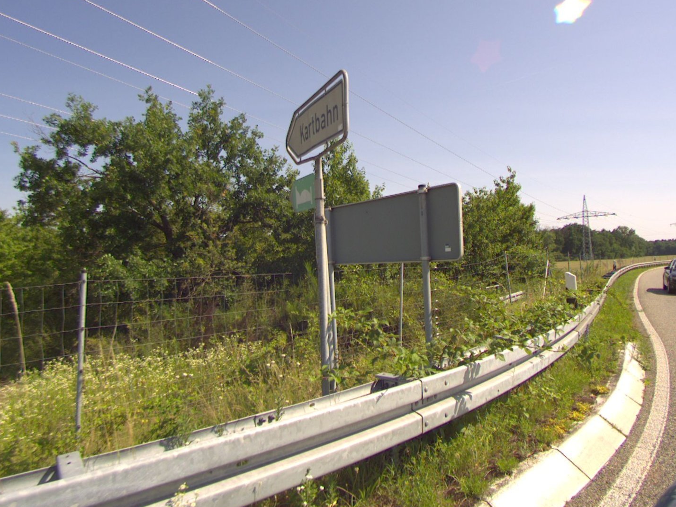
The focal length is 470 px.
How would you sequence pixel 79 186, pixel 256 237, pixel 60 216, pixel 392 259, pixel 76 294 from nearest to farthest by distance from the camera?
pixel 392 259
pixel 60 216
pixel 76 294
pixel 79 186
pixel 256 237

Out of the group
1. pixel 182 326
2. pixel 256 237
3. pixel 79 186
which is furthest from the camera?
pixel 256 237

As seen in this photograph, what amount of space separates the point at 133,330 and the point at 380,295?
5294mm

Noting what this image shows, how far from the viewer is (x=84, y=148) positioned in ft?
44.2

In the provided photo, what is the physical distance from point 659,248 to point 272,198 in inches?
2415

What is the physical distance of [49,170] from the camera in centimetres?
1219

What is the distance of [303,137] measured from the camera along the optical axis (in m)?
3.75

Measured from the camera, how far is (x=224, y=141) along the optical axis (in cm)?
1552

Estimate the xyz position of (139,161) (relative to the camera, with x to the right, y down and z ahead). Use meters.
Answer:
(-5.44, -2.42, 12.64)

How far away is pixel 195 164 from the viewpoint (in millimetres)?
13237

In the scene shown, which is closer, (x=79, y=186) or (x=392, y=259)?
(x=392, y=259)

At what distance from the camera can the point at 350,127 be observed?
2.89 meters

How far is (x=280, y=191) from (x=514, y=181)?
12.5m

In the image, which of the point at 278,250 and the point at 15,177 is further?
the point at 278,250

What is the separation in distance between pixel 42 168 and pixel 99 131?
1.75m

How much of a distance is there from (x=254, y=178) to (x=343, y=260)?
25.7 feet

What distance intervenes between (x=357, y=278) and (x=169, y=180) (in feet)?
18.8

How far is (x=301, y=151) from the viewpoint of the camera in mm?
3836

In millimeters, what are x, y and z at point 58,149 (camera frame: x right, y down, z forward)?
(-7389, -2647, 12076)

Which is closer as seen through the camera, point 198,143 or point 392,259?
point 392,259

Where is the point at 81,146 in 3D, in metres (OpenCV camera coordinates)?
(-7.50, -3.01, 13.36)

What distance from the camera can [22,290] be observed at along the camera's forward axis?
13.8 metres

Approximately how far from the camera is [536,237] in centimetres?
2588
